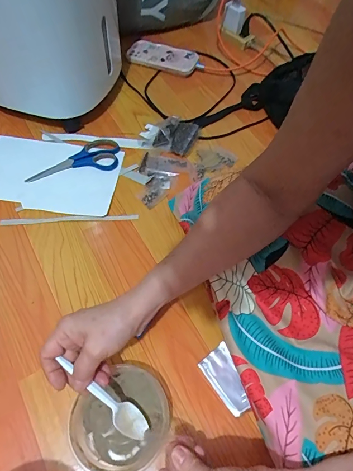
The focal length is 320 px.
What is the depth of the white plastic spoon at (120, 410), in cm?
36.3
